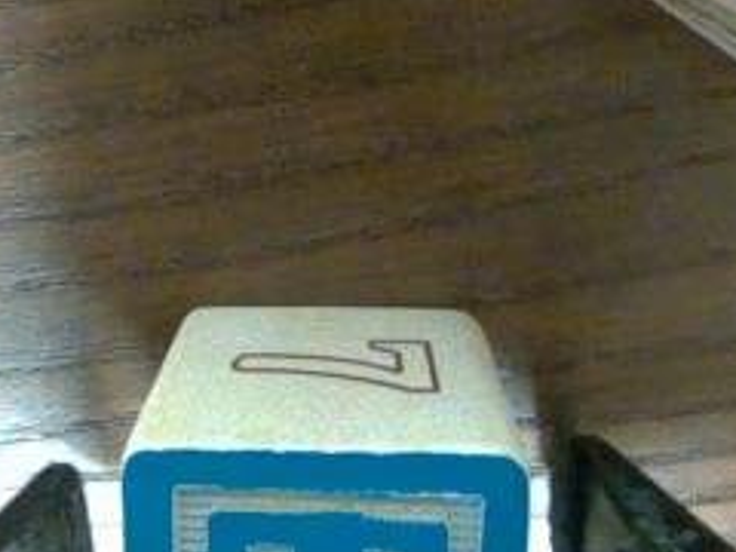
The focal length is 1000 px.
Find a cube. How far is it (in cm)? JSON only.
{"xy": [326, 461], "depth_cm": 7.1}
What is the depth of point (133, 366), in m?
0.103
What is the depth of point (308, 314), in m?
0.099
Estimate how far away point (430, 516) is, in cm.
7.2
